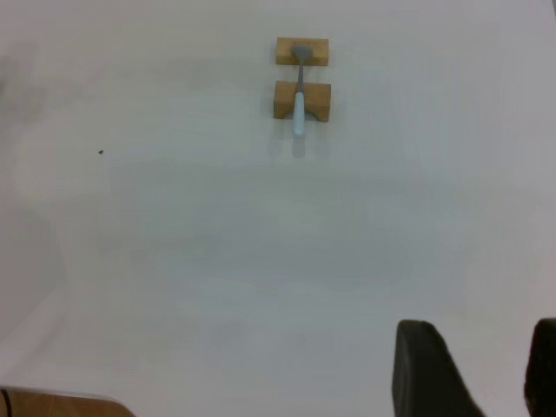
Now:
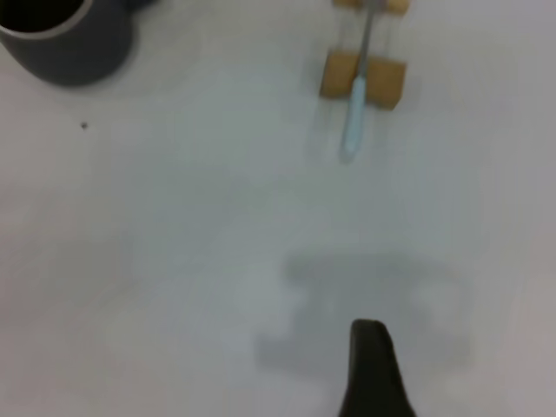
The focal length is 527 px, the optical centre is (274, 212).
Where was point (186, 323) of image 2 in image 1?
[183, 279]
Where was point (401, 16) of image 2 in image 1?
[325, 66]
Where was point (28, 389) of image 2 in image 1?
[48, 345]
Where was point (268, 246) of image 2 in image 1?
[245, 216]
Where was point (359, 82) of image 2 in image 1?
[299, 94]
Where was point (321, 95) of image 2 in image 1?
[274, 117]
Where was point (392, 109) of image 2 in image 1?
[327, 120]
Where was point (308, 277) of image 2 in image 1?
[280, 235]
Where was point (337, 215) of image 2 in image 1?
[297, 190]
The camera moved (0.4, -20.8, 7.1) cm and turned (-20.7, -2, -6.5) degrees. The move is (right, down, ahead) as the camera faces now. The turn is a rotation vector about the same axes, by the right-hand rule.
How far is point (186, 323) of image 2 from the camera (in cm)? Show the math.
In image 1: (183, 279)
Lens distortion: small
With the camera's turn undone = (183, 279) rotated by (20.7, 2, 6.5) degrees = (204, 76)
Disparity in y = 76 - 323 = -247 px
Pixels from centre = 76 - 212 = -136 px
Depth = (focal length × move down - pixels from centre × move ahead) / disparity = (527 × (-20.8) - (-136) × 7.1) / (-247) = (-10961.6 - (-965.6)) / (-247) = -9996 / (-247) = 40.5 cm
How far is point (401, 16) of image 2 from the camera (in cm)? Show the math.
In image 1: (325, 66)
Lens distortion: small
With the camera's turn undone = (325, 66) rotated by (20.7, 2, 6.5) degrees = (387, -164)
Disparity in y = -164 - 16 = -180 px
Pixels from centre = -164 - 212 = -376 px
Depth = (focal length × move down - pixels from centre × move ahead) / disparity = (527 × (-20.8) - (-376) × 7.1) / (-180) = (-10961.6 - (-2669.6)) / (-180) = -8292 / (-180) = 46.1 cm
